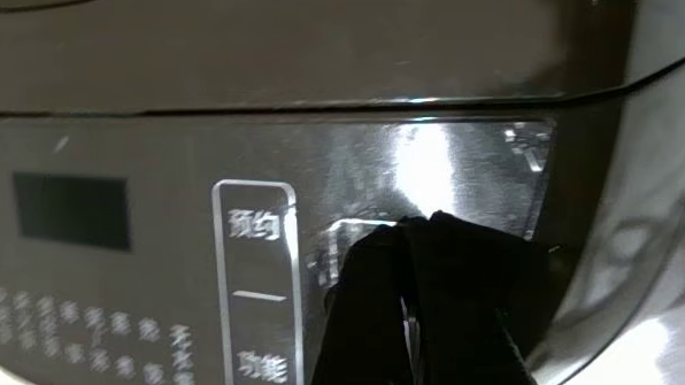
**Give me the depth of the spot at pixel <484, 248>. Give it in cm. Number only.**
12.0

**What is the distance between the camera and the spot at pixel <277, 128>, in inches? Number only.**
5.4

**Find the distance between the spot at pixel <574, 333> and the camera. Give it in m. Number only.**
0.128

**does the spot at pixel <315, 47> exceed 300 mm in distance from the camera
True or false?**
false

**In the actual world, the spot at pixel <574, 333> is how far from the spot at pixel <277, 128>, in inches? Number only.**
2.5

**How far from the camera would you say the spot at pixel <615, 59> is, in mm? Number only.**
108

